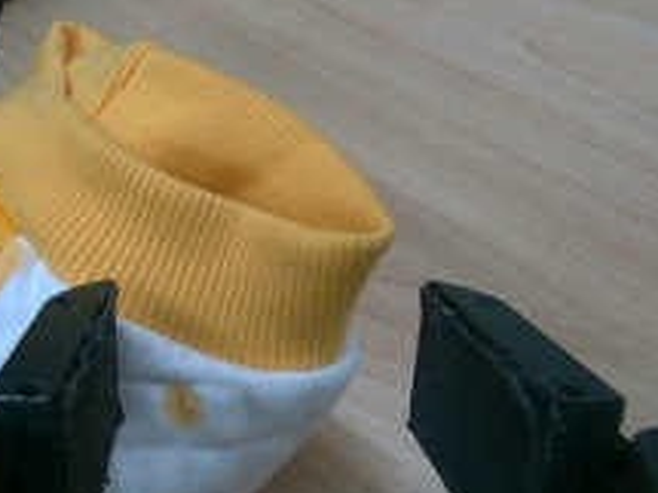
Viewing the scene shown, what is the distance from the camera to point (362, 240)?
10.2 cm

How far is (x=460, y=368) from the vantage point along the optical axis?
0.088 m

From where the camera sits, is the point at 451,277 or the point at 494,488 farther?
the point at 451,277

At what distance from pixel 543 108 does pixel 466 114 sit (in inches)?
0.90

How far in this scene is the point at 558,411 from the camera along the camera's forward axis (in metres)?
0.069

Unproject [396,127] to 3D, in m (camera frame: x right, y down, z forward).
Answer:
(0.021, -0.038, 0.226)

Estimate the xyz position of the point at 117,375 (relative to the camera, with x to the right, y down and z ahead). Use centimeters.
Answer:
(-3.0, 1.9, 9.2)

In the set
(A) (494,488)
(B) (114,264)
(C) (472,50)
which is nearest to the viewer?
(A) (494,488)

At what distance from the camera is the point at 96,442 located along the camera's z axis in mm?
75

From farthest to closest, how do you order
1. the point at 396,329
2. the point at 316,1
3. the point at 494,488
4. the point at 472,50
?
the point at 316,1
the point at 472,50
the point at 396,329
the point at 494,488

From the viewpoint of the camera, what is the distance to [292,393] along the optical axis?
108 mm

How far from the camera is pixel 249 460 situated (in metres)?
0.115

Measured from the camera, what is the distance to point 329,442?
15.9cm

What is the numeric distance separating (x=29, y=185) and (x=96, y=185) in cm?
1.4

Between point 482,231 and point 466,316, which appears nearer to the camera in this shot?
point 466,316

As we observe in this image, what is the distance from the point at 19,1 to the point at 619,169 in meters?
0.263

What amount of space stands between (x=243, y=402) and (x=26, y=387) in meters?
0.047

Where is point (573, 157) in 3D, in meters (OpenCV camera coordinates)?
(0.070, -0.025, 0.212)

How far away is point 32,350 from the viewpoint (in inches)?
2.81

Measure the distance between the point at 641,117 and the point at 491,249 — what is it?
6.8cm

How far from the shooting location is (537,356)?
0.079 metres

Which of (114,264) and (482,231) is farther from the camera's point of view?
(482,231)
